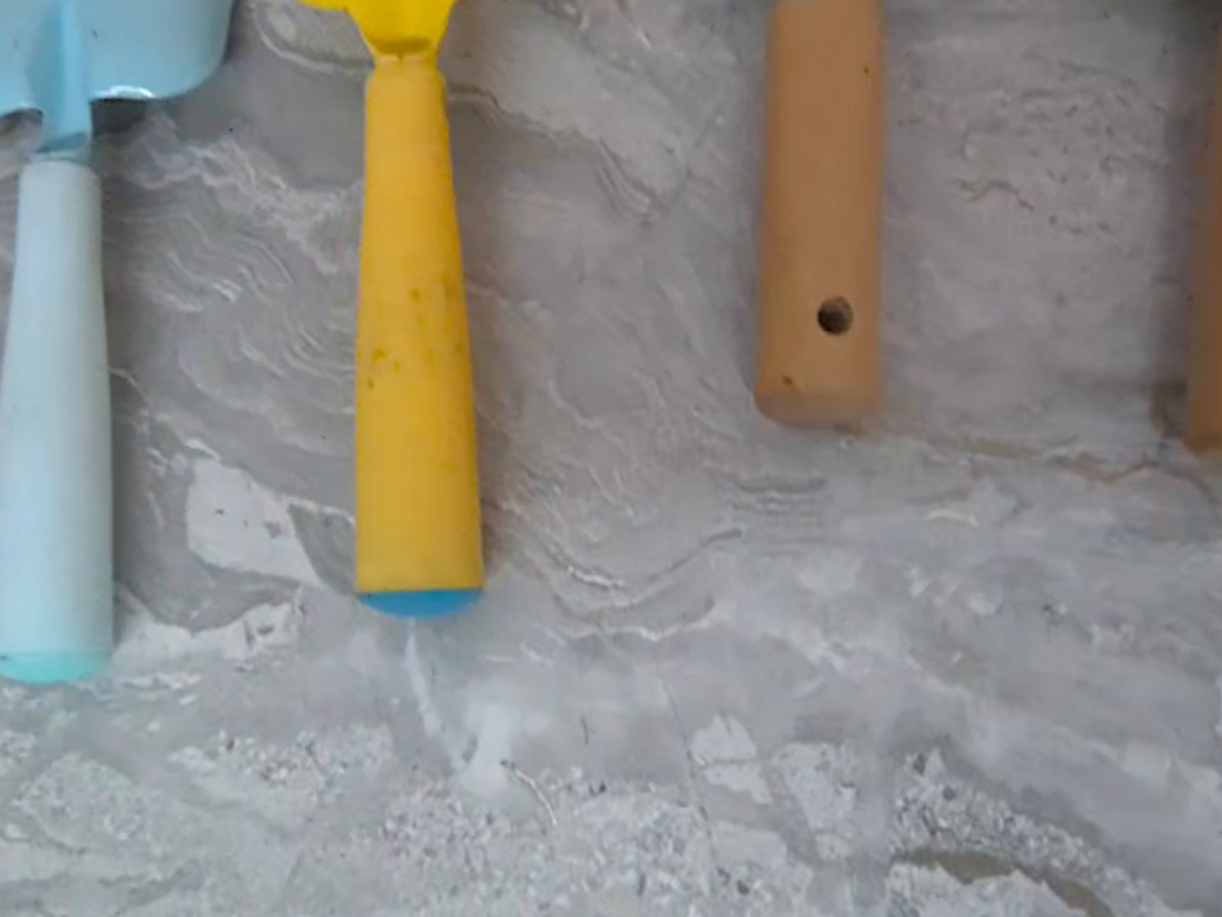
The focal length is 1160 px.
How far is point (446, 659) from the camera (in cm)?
23.8
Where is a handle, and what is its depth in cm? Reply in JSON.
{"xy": [49, 521], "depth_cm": 23.7}
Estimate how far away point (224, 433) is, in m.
0.26
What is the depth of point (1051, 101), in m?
0.24
